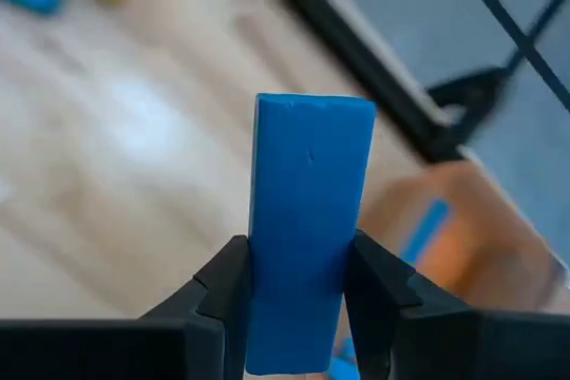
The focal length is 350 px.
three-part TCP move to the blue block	right: 0.5cm, up: 1.6cm, back: 1.5cm
